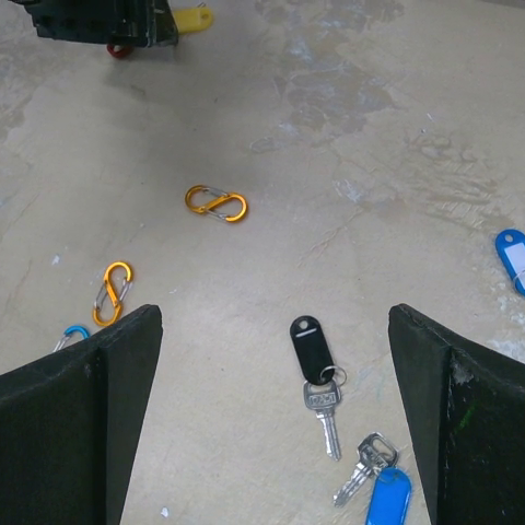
Query: Could you tell me how long the black-tagged key is in the real world?
Result: 4.8 centimeters
Query: What's the grasp width for the black-tagged key?
Result: 2.2 centimeters
Query: Determine the distance from the blue tag near x=391, y=494 to the black-tagged key near x=315, y=358.
Result: 9.6 centimeters
Query: What distance is the black-tagged key from the camera at?
Result: 29.2 centimeters
